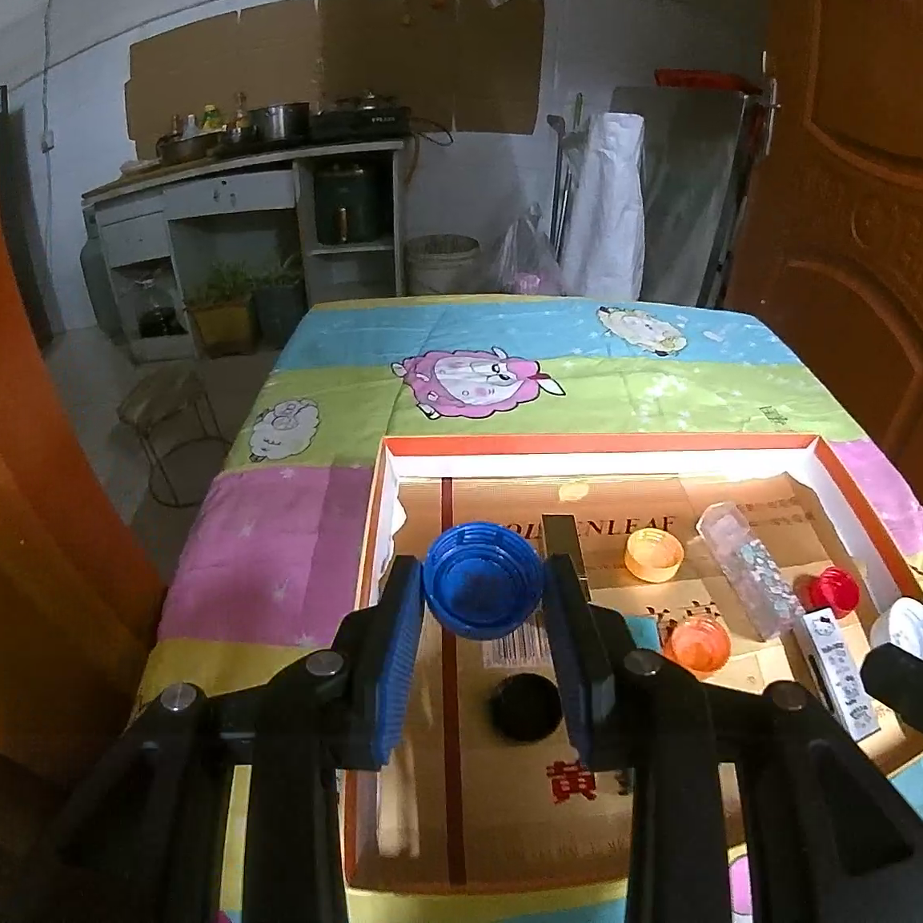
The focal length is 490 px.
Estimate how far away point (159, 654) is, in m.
0.184
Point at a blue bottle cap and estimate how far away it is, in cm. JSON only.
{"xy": [482, 581], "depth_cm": 12.2}
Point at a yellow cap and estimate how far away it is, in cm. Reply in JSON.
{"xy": [653, 553], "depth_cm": 23.9}
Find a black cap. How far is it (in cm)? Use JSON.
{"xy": [525, 707], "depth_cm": 17.2}
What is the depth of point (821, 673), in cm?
17.7
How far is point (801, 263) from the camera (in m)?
0.748
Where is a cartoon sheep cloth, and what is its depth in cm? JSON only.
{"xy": [491, 371], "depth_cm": 39.7}
